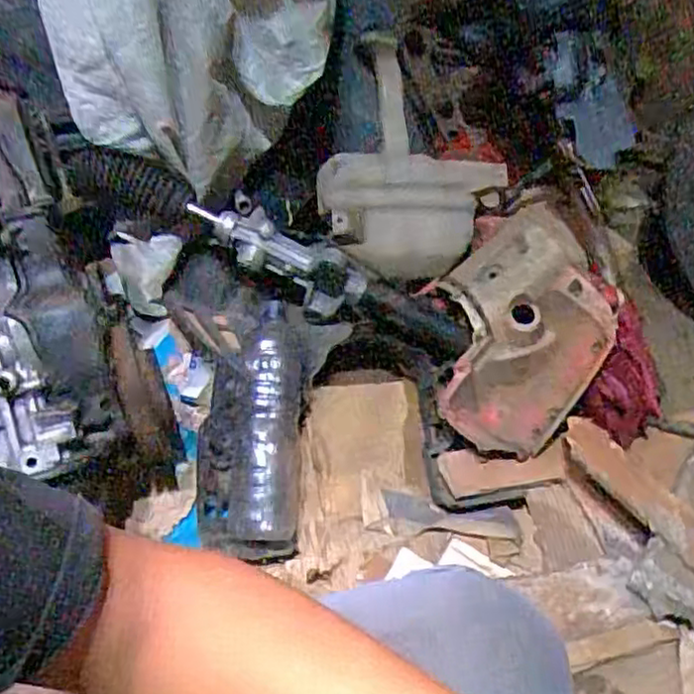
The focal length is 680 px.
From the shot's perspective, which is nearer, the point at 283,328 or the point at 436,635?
the point at 436,635

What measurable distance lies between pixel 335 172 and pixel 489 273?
27.3 centimetres

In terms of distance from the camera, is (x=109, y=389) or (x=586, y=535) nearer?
(x=109, y=389)

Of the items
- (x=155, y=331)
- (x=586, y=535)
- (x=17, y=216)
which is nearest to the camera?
(x=17, y=216)

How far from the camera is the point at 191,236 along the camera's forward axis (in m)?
0.963

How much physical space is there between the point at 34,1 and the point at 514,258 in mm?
700

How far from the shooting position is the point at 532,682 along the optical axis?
34.7 cm

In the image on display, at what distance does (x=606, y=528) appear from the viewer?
3.019 ft

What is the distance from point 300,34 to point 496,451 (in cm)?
59.4

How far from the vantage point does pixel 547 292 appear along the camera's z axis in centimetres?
96.8

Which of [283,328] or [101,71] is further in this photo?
[283,328]

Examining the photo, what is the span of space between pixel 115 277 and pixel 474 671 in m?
0.822

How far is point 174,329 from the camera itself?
1.016 meters

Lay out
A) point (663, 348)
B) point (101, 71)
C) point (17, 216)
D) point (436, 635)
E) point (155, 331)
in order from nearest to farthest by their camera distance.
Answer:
point (436, 635)
point (17, 216)
point (101, 71)
point (155, 331)
point (663, 348)

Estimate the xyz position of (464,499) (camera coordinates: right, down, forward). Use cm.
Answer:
(15.9, 20.7, 92.9)

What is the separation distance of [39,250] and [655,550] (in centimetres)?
77.9

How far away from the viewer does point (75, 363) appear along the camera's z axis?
69.6cm

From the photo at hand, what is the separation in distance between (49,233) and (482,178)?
24.29 inches

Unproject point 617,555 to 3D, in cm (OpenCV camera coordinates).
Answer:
(35.4, 27.3, 89.7)

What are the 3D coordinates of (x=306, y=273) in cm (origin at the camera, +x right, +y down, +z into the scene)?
(-5.7, -10.5, 96.9)

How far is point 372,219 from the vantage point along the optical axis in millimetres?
1044

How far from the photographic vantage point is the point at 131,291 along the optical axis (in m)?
1.011

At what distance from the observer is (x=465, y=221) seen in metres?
1.058
